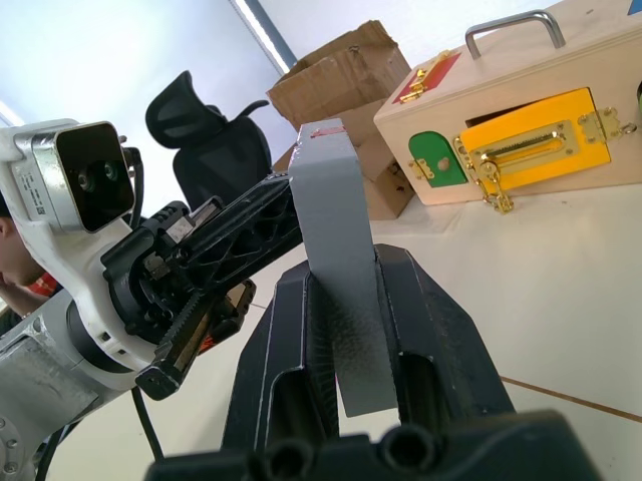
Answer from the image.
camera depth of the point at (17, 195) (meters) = 0.14
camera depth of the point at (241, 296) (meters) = 0.18
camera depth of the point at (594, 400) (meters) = 0.21
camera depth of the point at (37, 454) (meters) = 0.19
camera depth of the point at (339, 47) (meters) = 0.56
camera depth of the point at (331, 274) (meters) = 0.09
